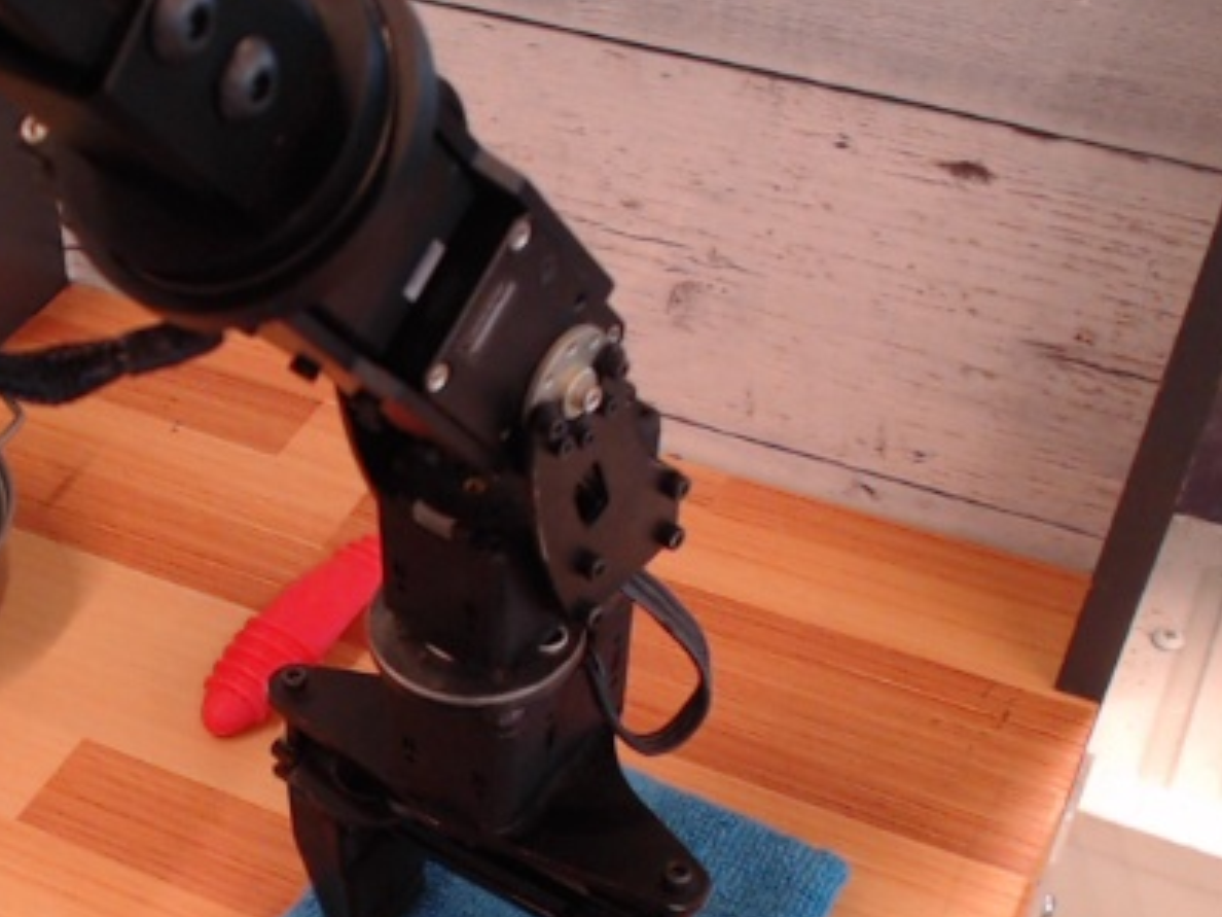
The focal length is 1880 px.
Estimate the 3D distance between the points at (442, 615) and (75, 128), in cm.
13.7
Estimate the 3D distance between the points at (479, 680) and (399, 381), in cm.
8.8
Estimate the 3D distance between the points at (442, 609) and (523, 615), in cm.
1.4
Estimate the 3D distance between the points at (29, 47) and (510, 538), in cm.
13.3
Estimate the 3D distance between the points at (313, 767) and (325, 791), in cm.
0.6
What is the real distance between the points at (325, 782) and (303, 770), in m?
0.006
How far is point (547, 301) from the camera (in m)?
0.271
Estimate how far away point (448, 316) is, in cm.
25.9
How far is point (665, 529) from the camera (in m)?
0.332
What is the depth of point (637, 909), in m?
0.365
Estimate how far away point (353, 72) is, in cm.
21.3
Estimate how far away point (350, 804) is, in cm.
39.8
